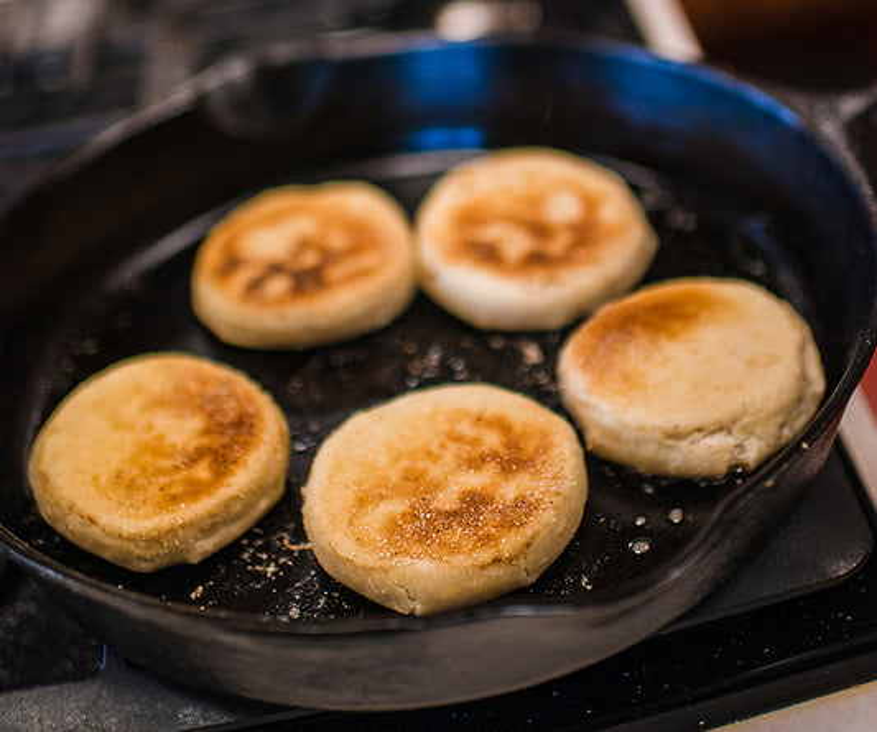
- Estimate the real-world distance between the english muffin at x=445, y=497 and the surface at x=486, y=500. Give it in millimetres. Answer in JSON.
- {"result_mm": 12}
- The english muffin at x=445, y=497 — depth? Give it in millimetres. Answer in JSON.
- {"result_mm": 423}
- Is the separation between the surface at x=413, y=415 and the camera under 700 millimeters? Answer in JSON.
- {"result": true}
- Estimate how far the surface at x=550, y=453 lies from the surface at x=532, y=213 in the physical scene. Give it in millimetres. Answer in JSON.
- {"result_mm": 122}
- Range to the surface at x=532, y=213? Give it in millimetres. Answer in JSON.
- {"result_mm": 523}
